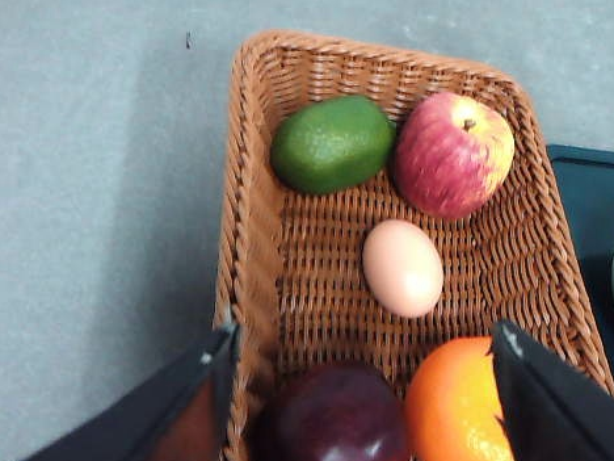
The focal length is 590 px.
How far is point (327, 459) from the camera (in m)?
0.243
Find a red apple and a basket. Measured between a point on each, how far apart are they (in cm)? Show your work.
Red apple: pixel (454, 151), depth ≈ 34.0 cm
Basket: pixel (291, 285), depth ≈ 34.1 cm
Difference across the image ≈ 12.1 cm
Depth difference = 34.1 - 34.0 = 0.1 cm
Distance = √(difference across the image² + depth difference²) = √(12.1² + 0.1²) = 12.1 cm
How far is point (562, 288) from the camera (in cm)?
33.4
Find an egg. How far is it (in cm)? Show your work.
Position in the image: (402, 263)
Opposite edges: (387, 220), (419, 316)
Apparent size = √((419 - 387)² + (316 - 220)²) = 101 px
Actual size ≈ 5.8 cm
Depth = focal length · actual size / apparent size = 590 · 5.8 / 101 = 33.9 cm
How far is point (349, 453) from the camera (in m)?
0.245
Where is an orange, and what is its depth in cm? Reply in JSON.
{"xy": [451, 406], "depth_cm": 27.3}
